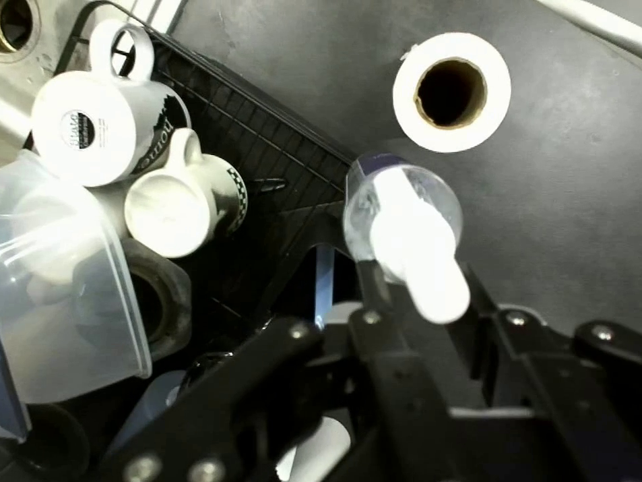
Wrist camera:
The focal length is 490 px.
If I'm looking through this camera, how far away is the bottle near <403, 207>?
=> 0.181m.
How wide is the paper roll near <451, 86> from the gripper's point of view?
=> 0.066m.
